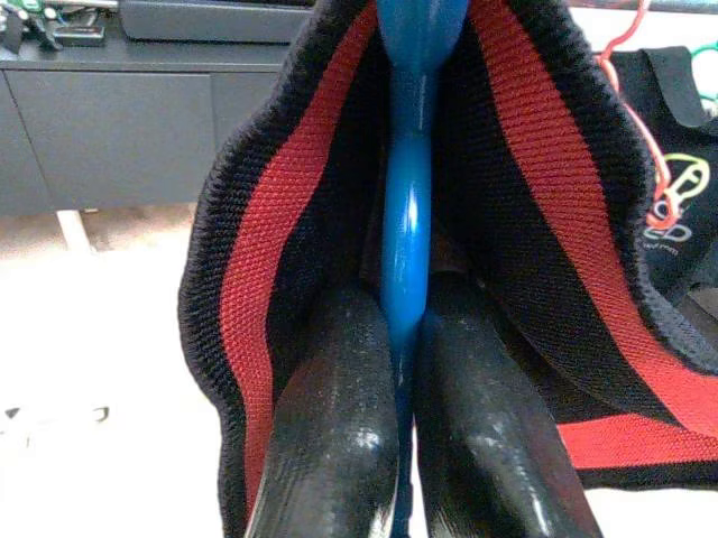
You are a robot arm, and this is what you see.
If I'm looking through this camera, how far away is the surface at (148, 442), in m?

0.867 meters

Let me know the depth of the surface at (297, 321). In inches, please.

3.3 inches

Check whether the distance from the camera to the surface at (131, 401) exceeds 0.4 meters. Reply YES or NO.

YES

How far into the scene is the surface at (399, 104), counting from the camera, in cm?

7.6 centimeters

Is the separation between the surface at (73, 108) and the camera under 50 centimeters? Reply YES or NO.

NO

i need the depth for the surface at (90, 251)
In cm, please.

118.3 centimeters

